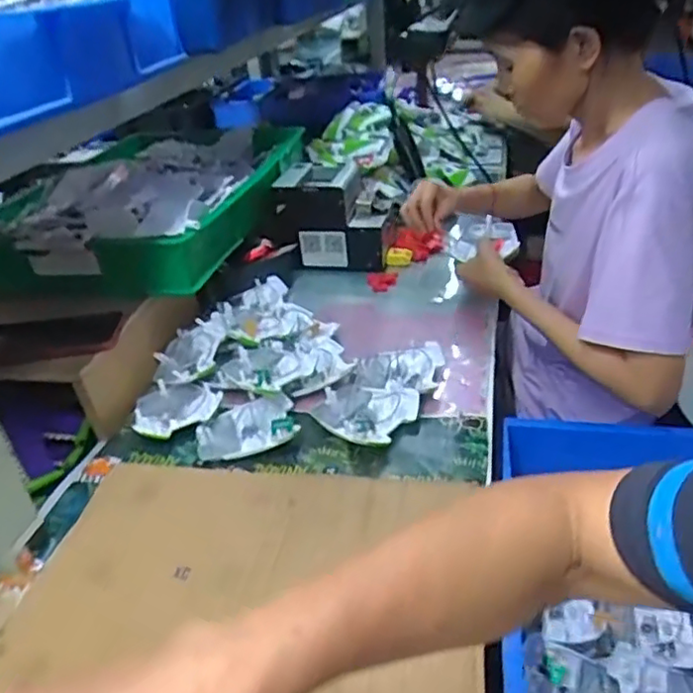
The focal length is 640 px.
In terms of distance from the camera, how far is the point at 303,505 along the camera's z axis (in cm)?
61.0

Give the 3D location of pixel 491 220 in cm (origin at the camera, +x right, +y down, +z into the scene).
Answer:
(22.1, -19.2, 97.4)

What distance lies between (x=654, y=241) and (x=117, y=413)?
0.683m

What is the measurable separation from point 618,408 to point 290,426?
0.478 m

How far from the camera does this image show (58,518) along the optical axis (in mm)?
635

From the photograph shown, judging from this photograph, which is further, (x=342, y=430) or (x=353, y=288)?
(x=353, y=288)

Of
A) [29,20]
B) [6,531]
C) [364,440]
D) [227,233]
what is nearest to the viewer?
[29,20]

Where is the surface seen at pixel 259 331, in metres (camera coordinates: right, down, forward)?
(-0.114, -0.020, 0.840)

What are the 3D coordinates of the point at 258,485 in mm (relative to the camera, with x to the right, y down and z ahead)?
(-88, 140, 646)

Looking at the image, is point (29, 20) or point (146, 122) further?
point (146, 122)

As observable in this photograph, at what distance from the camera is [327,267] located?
3.422ft

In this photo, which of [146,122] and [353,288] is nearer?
[353,288]

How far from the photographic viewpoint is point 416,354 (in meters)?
0.794

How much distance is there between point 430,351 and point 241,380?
234mm

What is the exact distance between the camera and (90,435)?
0.727 meters

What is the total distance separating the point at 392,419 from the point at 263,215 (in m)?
0.464

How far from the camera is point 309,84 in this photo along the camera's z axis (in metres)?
1.851

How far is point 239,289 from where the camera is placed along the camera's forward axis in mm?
971

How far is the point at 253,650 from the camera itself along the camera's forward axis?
26.6 cm

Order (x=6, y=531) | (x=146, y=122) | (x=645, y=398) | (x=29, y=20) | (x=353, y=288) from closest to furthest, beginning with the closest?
(x=29, y=20)
(x=6, y=531)
(x=645, y=398)
(x=353, y=288)
(x=146, y=122)

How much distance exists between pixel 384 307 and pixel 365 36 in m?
1.734

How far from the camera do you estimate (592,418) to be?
91.1cm

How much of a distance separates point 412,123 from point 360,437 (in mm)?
960
